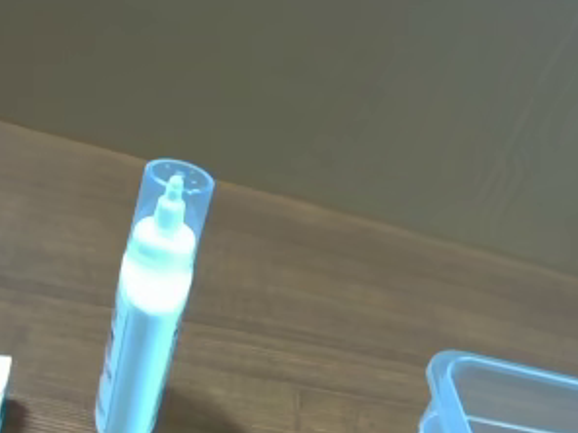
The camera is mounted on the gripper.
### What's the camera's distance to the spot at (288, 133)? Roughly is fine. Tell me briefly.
From the lens, the spot at (288, 133) is about 60 centimeters away.

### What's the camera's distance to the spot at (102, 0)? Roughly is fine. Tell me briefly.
From the lens, the spot at (102, 0) is about 55 centimeters away.

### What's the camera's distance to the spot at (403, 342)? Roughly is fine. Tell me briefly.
From the lens, the spot at (403, 342) is about 46 centimeters away.

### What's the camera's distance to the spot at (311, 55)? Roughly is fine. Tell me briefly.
From the lens, the spot at (311, 55) is about 57 centimeters away.

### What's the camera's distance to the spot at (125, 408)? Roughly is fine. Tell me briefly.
From the lens, the spot at (125, 408) is about 28 centimeters away.

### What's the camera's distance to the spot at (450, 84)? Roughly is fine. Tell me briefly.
From the lens, the spot at (450, 84) is about 59 centimeters away.

